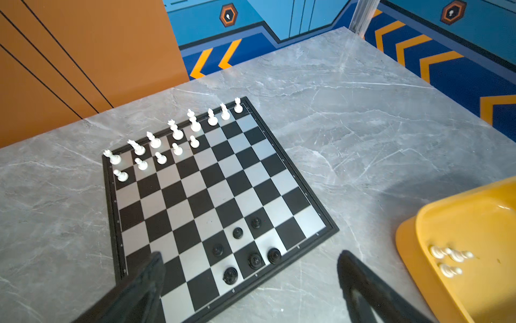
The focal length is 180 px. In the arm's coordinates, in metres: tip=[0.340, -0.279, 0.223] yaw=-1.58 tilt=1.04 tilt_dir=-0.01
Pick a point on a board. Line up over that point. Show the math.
Board: at (195, 195)
Spot straight below the gripper: (250, 275)
Offset right in the picture ≈ -0.093 m
Offset up in the picture ≈ 0.110 m
Picture right, in the arm's axes = (cos(yaw), sin(yaw)) = (cos(-1.58), sin(-1.58)) = (-0.009, -1.000)
Picture up, in the arm's axes = (-sin(yaw), cos(yaw)) = (1.000, -0.009)
Move = offset right × picture right + offset up × picture up = -0.093 × (-0.009, -1.000) + 0.110 × (1.000, -0.009) = (0.111, 0.092) m
Target = tip + move = (0.340, -0.279) + (0.111, 0.092) = (0.451, -0.187) m
Distance to move = √(0.111² + 0.092²) = 0.144 m
Already lined up (within 0.02 m)? 0.144 ≥ 0.02, so no
